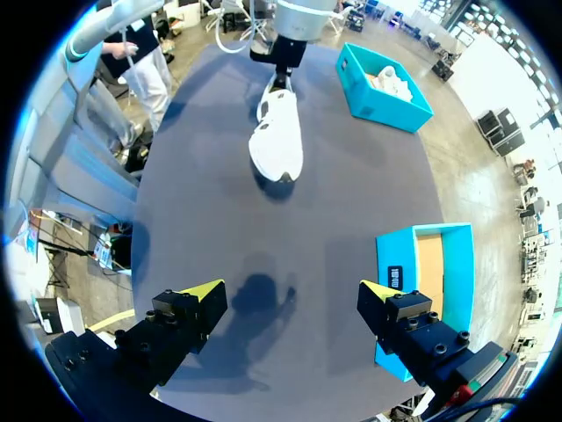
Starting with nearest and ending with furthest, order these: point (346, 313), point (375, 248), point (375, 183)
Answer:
point (346, 313), point (375, 248), point (375, 183)

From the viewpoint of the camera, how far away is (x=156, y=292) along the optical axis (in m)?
0.33

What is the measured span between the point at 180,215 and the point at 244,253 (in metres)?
0.18

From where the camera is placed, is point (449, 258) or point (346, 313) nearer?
point (346, 313)

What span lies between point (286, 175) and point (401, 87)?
2.118ft

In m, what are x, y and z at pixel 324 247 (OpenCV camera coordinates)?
(0.073, 0.072, 0.422)

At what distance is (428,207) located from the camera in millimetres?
509

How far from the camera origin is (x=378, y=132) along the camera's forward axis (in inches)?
21.44

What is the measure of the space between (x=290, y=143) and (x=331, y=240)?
237 millimetres

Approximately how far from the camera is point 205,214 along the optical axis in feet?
1.30

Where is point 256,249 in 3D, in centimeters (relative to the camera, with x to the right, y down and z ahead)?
(-8.0, 7.3, 39.7)

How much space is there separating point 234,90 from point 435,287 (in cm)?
93.3

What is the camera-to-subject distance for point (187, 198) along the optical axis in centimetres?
39.7

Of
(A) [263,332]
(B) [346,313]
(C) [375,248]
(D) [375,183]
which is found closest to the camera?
(A) [263,332]

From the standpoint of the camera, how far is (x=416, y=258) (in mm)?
300

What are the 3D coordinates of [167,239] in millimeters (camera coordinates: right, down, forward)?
(-300, 56, 365)

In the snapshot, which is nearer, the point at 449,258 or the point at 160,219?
the point at 160,219

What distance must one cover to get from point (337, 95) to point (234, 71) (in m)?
0.41

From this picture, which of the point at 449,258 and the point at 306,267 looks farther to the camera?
the point at 449,258

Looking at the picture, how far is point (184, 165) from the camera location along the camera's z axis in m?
0.41

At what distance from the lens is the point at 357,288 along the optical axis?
1.344 ft

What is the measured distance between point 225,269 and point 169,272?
0.14 metres

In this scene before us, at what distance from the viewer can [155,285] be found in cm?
33.3
